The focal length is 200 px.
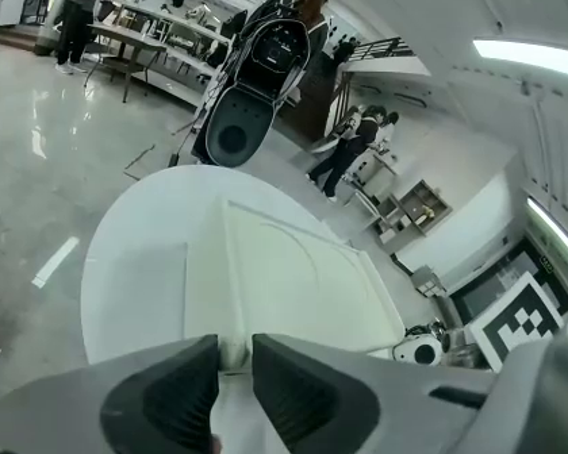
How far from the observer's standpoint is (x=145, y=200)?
7.95 inches

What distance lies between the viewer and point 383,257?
11.076 feet

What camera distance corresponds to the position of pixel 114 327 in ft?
0.358

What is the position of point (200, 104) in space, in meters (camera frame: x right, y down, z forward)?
(-0.971, -1.573, 2.226)

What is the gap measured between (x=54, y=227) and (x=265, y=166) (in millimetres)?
2261

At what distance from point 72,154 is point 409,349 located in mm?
3125

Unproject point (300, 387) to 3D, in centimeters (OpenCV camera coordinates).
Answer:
(1.0, 6.3, 7.0)

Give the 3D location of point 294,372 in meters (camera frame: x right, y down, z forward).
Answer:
(0.007, 0.059, 0.074)

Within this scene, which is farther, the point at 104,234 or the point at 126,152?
the point at 126,152

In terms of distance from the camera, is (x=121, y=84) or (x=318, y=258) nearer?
(x=318, y=258)

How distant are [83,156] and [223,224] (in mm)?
1432

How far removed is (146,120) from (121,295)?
2105 millimetres

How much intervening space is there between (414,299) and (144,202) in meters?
4.017

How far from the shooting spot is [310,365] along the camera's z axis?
71mm

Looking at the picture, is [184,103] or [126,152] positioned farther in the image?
[184,103]

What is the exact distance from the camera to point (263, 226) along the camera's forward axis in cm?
16.6

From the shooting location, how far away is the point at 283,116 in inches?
183.59

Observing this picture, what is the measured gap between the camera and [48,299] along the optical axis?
0.397 m

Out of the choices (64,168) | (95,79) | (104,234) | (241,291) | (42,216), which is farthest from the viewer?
(95,79)

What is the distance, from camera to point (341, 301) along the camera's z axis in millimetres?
174

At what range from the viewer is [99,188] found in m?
0.813

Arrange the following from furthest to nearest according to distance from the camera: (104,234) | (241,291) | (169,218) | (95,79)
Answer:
(95,79) → (169,218) → (104,234) → (241,291)

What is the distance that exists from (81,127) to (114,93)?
959 mm
